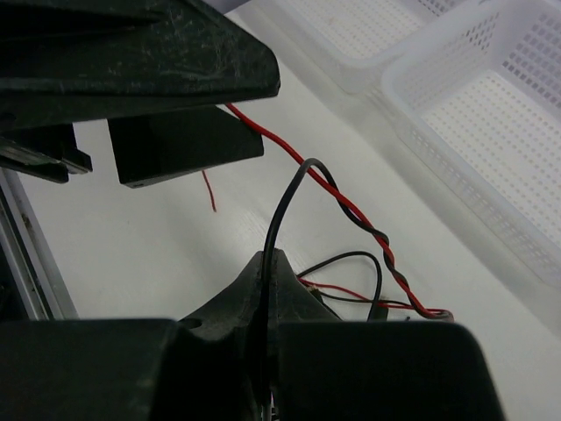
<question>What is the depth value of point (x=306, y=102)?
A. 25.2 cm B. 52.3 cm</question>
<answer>B</answer>
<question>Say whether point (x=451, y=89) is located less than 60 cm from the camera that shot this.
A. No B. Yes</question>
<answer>B</answer>
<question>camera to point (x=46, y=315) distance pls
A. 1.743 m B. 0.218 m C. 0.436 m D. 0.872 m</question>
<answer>C</answer>
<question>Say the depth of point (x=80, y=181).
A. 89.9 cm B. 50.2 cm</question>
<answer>B</answer>
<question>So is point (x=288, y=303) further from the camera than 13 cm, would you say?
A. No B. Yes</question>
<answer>A</answer>
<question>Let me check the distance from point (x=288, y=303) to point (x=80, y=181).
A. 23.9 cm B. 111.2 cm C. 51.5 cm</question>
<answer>C</answer>
